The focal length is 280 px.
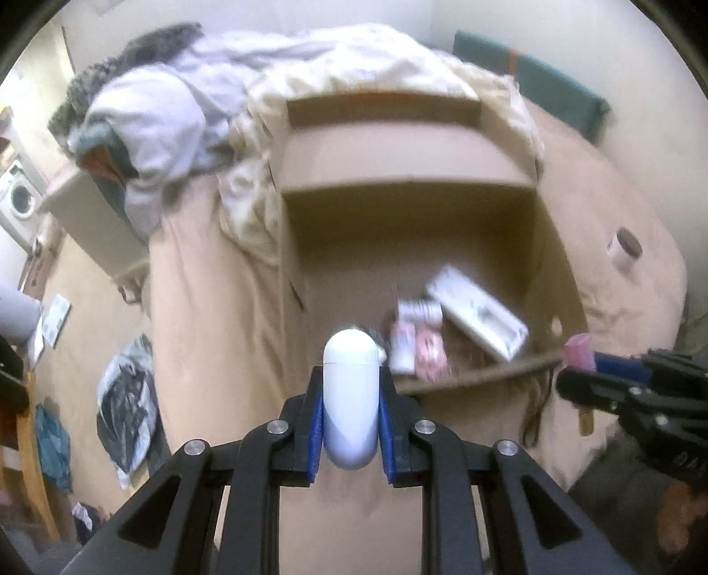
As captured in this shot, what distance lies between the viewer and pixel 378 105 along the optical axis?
32.7 cm

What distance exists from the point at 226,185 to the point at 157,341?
248 mm

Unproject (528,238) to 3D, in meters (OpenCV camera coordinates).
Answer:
(0.211, -0.062, 0.283)

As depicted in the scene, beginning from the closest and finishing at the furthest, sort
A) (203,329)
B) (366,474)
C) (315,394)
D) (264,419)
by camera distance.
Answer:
(315,394) → (366,474) → (264,419) → (203,329)

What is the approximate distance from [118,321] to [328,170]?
1082mm

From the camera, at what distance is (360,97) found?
318mm

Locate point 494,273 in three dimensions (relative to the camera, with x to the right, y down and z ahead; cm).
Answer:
(18.0, -2.0, 32.0)

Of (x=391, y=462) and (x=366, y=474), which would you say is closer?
(x=391, y=462)

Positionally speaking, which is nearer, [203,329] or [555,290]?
[555,290]

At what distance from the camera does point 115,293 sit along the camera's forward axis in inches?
33.55

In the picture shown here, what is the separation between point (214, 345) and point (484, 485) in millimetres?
301

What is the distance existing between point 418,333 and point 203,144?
1.730ft

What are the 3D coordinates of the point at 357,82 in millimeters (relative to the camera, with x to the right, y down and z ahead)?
(6, -312, 334)

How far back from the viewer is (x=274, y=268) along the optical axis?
0.34 metres

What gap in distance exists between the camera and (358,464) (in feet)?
0.29

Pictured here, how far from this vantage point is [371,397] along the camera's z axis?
94mm

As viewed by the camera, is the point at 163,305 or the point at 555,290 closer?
the point at 555,290

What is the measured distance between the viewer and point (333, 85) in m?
0.33

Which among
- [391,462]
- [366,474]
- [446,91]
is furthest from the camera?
[446,91]

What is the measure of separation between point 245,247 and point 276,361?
0.524 feet

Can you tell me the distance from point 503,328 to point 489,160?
0.639 ft

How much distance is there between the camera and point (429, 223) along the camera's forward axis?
1.032 ft

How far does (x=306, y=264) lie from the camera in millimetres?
326
